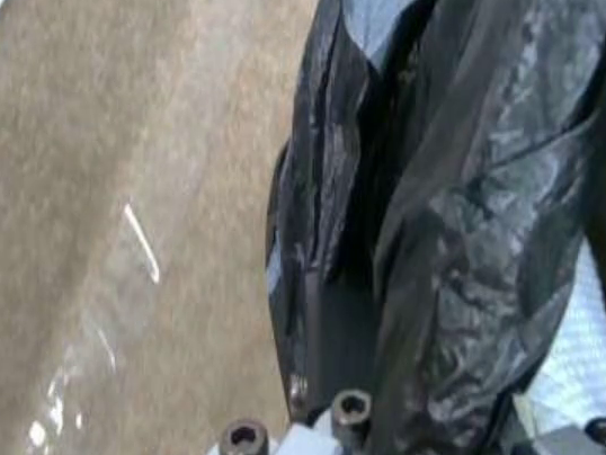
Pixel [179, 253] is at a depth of 48.2 centimetres.
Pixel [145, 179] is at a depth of 50.0 centimetres.
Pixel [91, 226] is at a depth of 47.1 centimetres.
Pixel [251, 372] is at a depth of 46.0 centimetres.
